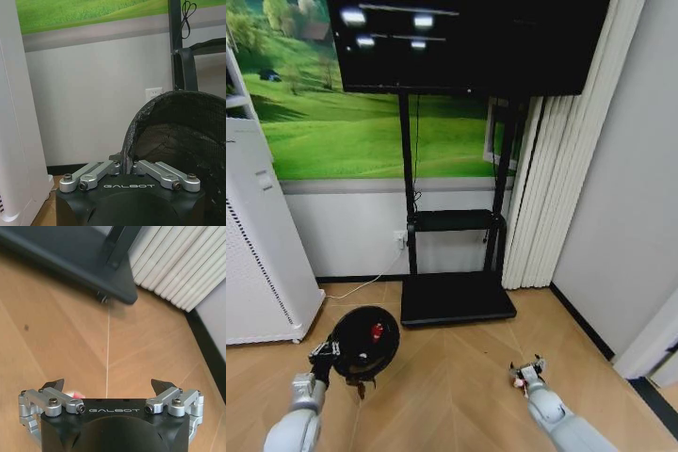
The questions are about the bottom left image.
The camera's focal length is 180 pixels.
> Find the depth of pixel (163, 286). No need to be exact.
around 80cm
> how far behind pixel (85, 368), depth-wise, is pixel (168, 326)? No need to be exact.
around 36cm
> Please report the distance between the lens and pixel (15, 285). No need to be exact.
around 42cm
